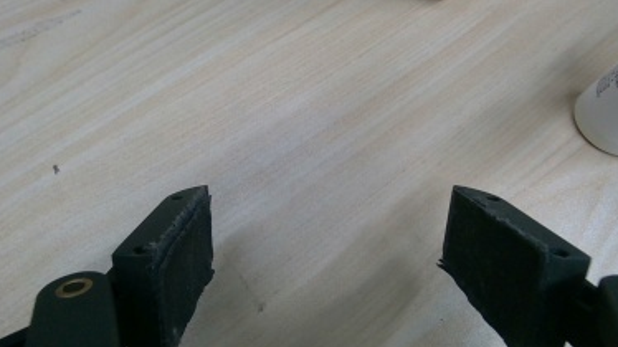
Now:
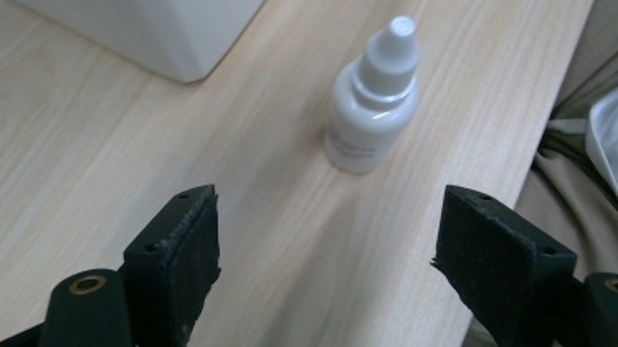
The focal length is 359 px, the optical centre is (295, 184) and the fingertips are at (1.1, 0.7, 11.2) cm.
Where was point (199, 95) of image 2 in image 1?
[432, 10]
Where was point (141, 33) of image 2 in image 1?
out of view
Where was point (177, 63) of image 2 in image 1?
out of view
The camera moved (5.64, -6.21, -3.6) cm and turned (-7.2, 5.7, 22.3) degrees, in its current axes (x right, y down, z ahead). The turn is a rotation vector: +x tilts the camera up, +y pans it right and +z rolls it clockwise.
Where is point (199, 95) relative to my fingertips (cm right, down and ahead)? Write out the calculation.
Same point in image 1: (432, 10)
Lens distortion: small
Corrected for the turn = (432, 10) rotated by (7.2, -5.7, -22.3) degrees = (314, -79)
Disparity in y = -79 − 95 = -174 px
Pixels from centre = -79 − 184 = -263 px
Depth = (focal length × move down − pixels from centre × move ahead) ÷ disparity = (359 × (-6.21) − (-263) × (-3.6)) ÷ (-174) = (-2229.39 − 946.8) ÷ (-174) = -3176.19 ÷ (-174) = 18.3 cm
Right of the camera = (x − centre x) × depth ÷ focal length = (199 − 295) × 18.3 ÷ 359 = -4.9 cm
Down from the camera = (y − centre y) × depth ÷ focal length = (95 − 184) × 18.3 ÷ 359 = -4.5 cm
From the fingertips = (right, down, depth) − fingertips = (-4.9, -4.5, 18.3) − (1.1, 0.7, 11.2) = (-6.0, -5.2, 7.1) cm
Between the fingers? no
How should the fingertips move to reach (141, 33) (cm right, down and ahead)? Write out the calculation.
Same point in image 1: out of view, so can't triangulate
Estimated depth ≈ 14.6 cm
Right of the camera = (x − centre x) × depth ÷ focal length = (141 − 295) × 14.6 ÷ 359 = -6.3 cm
Down from the camera = (y − centre y) × depth ÷ focal length = (33 − 184) × 14.6 ÷ 359 = -6.1 cm
From the fingertips = (right, down, depth) − fingertips = (-6.3, -6.1, 14.6) − (1.1, 0.7, 11.2) = (-7.4, -6.8, 3.4) cm
Between the fingers? no
